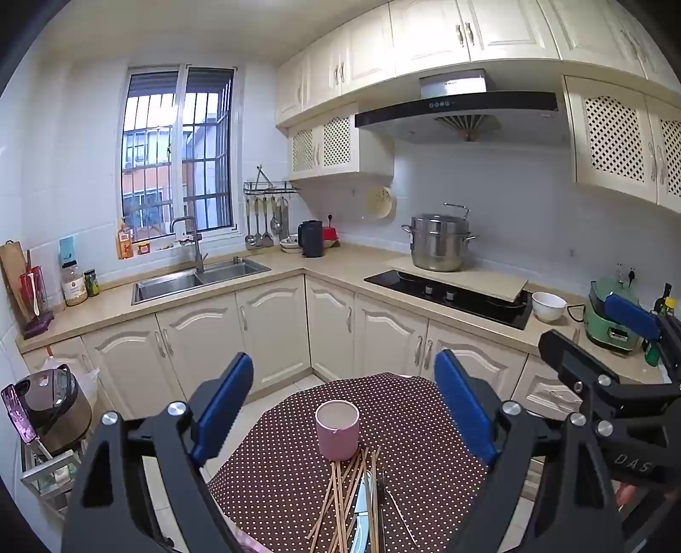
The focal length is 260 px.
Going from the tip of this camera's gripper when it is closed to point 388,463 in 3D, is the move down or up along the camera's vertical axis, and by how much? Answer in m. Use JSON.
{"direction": "down", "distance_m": 0.357}

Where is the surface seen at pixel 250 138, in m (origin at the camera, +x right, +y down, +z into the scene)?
(-0.686, -1.119, 1.688)

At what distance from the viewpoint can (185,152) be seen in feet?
4.913

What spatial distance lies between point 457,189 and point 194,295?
1556mm

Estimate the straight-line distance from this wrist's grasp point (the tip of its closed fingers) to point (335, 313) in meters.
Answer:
1.386

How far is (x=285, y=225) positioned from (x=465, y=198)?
1.397m

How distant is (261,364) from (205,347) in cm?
40.4

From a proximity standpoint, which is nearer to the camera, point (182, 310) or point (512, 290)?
point (512, 290)

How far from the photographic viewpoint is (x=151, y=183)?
139.2cm

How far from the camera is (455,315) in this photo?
95.2 cm

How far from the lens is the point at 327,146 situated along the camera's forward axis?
5.238ft

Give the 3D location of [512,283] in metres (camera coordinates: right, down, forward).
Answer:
(0.786, -0.008, 1.022)

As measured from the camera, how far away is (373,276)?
1.403m

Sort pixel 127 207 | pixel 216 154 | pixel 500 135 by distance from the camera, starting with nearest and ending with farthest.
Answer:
pixel 500 135 < pixel 127 207 < pixel 216 154

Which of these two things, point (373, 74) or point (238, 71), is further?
point (238, 71)

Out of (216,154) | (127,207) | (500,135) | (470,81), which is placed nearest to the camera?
(470,81)

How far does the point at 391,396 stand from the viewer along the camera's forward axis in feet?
2.264

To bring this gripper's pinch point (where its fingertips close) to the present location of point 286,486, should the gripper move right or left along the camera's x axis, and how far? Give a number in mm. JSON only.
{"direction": "left", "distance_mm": 114}

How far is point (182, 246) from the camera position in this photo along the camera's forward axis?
5.236 feet

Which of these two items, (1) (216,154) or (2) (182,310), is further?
(1) (216,154)

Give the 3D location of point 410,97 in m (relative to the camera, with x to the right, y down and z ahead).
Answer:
(0.394, -1.068, 1.179)

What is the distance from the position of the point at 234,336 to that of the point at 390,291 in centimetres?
89.2

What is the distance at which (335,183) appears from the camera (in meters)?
2.052

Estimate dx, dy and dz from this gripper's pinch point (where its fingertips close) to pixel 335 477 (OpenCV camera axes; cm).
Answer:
(-1.1, 36.1, 30.5)

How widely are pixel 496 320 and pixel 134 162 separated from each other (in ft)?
7.488

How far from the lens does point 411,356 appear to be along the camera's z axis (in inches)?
45.75

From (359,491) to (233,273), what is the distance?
1.440 m
